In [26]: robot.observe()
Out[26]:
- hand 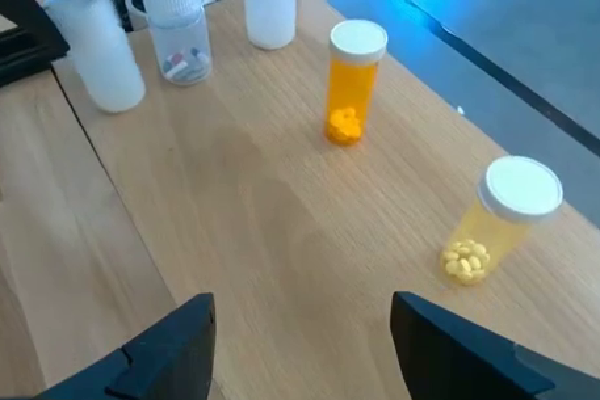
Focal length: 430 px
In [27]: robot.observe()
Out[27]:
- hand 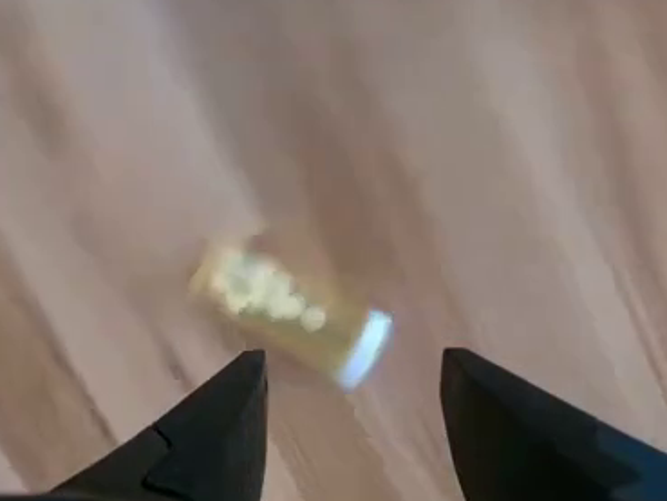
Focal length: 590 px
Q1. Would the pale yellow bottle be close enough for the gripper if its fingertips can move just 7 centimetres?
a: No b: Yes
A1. a

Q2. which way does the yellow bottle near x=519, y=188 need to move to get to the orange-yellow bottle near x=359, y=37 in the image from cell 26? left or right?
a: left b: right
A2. a

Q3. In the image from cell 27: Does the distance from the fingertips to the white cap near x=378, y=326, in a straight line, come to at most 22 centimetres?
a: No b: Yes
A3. b

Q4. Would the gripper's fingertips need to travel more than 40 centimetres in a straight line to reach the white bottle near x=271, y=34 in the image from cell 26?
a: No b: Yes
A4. a

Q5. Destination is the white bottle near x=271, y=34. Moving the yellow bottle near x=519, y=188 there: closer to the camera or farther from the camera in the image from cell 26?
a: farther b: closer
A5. a

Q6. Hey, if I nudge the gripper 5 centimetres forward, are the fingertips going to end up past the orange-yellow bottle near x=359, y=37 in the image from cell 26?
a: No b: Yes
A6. a

